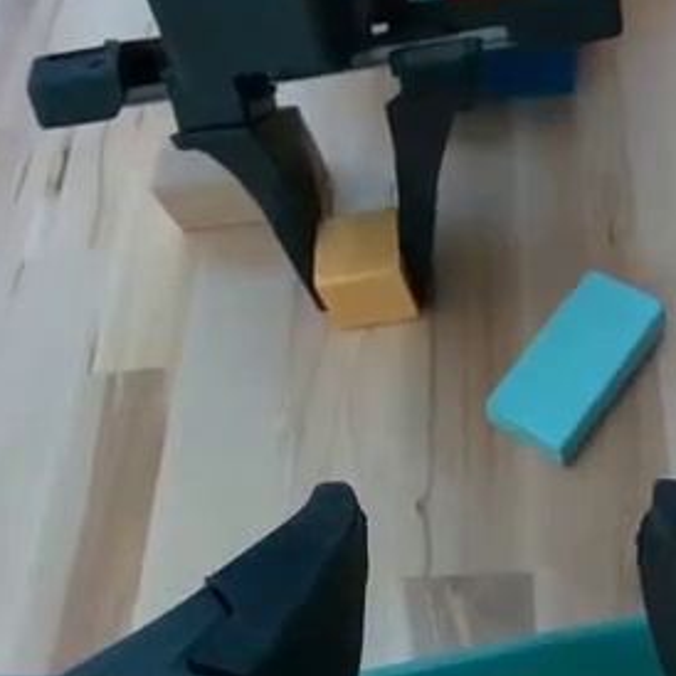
Q: For someone standing across from the camera and looking straight back at it, is the plain wooden block at <361, 282> to the right or left of the blue block at <563, 381>?
A: right
Q: To make space for a caption beside the blue block at <563, 381>, away from the plain wooden block at <361, 282>, should the image be padded on the left or right edge?
A: right
